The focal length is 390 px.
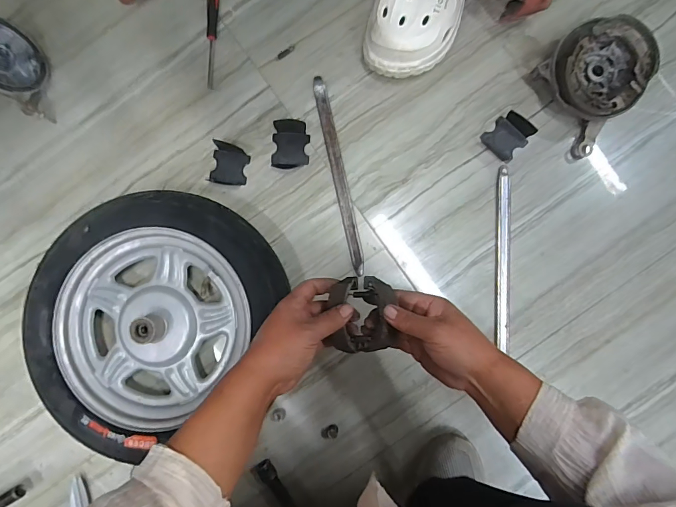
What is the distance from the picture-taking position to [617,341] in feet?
1.824

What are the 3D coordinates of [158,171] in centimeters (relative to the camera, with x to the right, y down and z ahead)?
(-26.8, -12.3, 59.5)

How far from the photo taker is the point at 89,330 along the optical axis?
1.820ft

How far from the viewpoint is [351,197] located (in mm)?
576

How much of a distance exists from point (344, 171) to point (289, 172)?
0.081 m

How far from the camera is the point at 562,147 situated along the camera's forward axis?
0.567 metres

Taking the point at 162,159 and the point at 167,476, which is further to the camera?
the point at 162,159

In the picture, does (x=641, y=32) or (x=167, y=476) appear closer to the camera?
(x=167, y=476)

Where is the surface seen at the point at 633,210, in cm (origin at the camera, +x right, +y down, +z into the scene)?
(42.5, -6.2, 56.1)

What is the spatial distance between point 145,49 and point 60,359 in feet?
1.511

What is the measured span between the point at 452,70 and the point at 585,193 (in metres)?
0.262

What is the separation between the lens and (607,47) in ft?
1.745

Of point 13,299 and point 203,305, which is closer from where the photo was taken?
point 203,305

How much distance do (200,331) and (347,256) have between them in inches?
9.02

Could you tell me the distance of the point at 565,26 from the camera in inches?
22.37

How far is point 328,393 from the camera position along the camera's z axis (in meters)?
0.571

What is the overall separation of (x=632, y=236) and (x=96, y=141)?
80.4 centimetres

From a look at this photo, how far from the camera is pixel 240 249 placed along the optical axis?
518mm

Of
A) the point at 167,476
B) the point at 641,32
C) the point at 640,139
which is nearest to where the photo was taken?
the point at 167,476

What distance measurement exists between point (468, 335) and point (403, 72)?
370 millimetres

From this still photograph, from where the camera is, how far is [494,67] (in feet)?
1.892

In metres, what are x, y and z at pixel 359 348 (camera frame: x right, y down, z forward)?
(0.025, 0.110, 0.453)

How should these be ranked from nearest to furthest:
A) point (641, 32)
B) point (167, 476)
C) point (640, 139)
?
point (167, 476) < point (641, 32) < point (640, 139)
